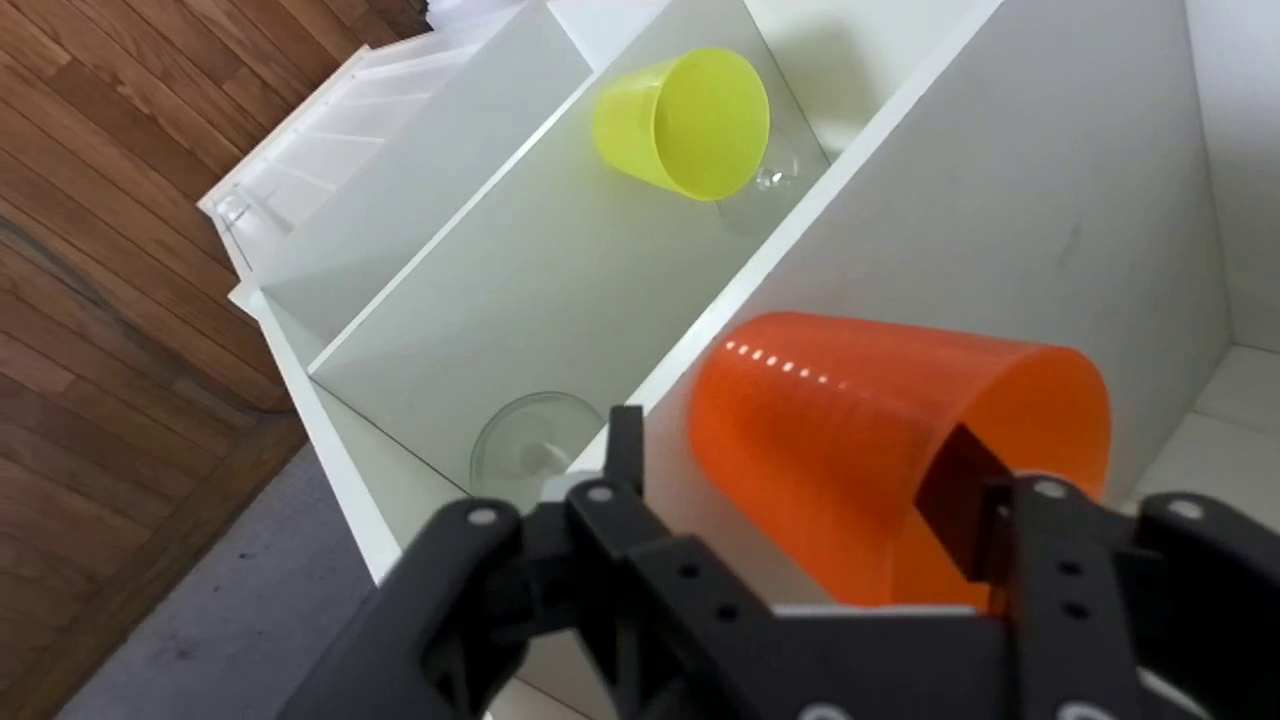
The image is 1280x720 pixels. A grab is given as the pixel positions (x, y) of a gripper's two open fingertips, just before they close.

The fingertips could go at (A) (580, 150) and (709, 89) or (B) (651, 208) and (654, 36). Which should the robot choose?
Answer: B

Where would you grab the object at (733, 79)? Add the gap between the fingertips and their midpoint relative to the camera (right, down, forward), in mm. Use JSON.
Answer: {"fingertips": [[680, 39], [681, 210]], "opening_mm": 90, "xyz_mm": [20, -131, 406]}

